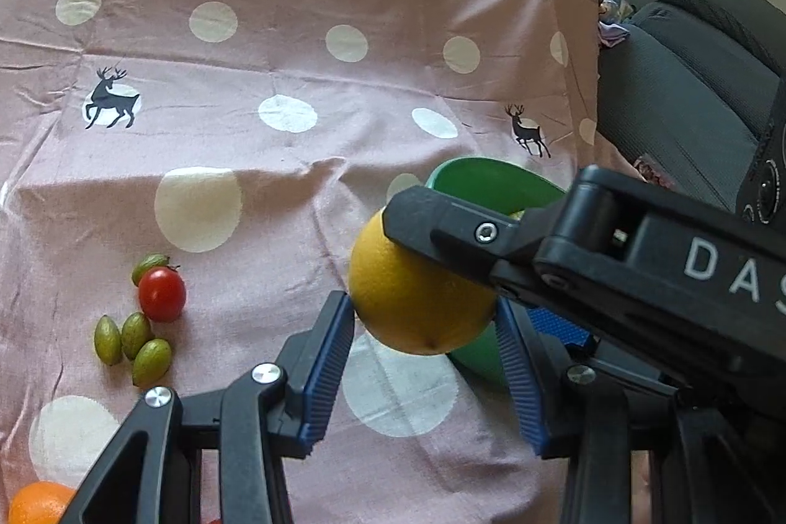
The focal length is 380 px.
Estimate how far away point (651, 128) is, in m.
0.686
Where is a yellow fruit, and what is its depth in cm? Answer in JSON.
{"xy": [414, 305], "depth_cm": 10.5}
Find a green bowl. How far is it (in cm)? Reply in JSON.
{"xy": [497, 185], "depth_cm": 33.7}
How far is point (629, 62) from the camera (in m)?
0.765
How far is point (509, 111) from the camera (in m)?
0.622
